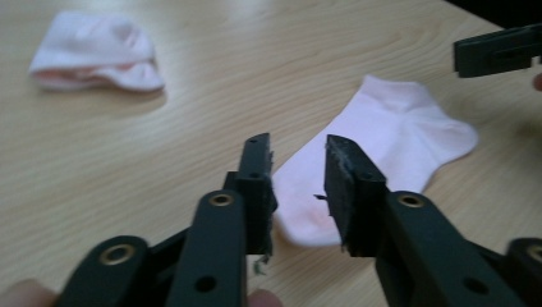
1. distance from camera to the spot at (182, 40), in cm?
24.8 cm
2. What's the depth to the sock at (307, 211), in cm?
14.5 cm
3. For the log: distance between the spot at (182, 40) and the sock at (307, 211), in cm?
19.4 cm
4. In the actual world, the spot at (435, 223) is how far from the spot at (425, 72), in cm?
26.9 cm
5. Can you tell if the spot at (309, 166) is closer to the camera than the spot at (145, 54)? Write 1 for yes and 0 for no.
1
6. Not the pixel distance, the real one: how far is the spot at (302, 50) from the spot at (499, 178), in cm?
19.2 cm
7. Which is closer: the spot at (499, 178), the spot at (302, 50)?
the spot at (499, 178)
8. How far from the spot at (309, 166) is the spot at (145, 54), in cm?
14.5 cm
